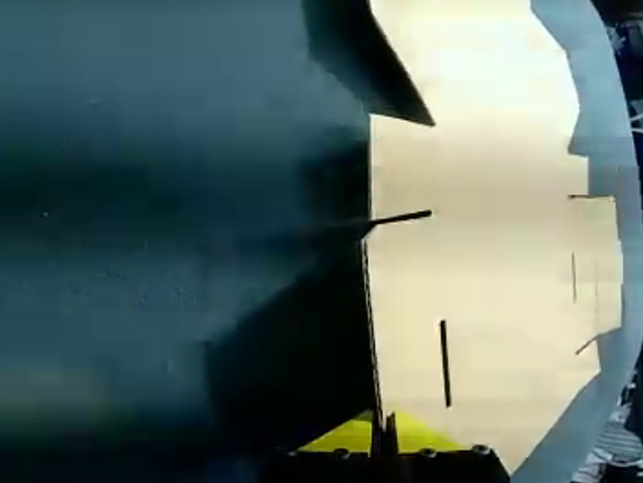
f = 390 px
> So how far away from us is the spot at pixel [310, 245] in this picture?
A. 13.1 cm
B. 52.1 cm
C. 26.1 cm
A. 13.1 cm
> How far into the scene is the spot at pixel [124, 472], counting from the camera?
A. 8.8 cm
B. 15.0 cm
A. 8.8 cm
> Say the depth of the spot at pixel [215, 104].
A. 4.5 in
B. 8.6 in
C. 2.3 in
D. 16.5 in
A. 4.5 in
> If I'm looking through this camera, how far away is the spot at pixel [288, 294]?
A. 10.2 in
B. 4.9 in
B. 4.9 in
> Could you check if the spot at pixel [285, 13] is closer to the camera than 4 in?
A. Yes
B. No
B. No
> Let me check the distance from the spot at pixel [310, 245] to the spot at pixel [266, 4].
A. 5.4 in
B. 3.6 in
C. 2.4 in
B. 3.6 in
